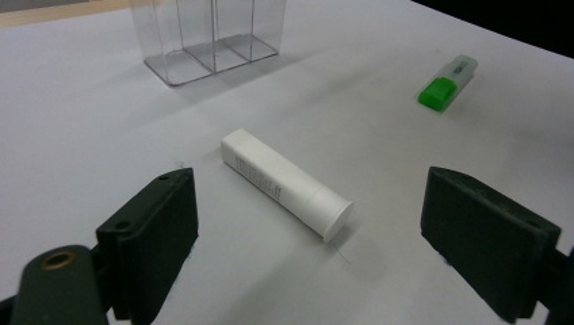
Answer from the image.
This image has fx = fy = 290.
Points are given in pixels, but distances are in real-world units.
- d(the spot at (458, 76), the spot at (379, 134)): 0.14 meters
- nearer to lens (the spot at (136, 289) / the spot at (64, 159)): the spot at (136, 289)
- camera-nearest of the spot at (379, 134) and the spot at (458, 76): the spot at (379, 134)
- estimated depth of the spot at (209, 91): 0.25 meters
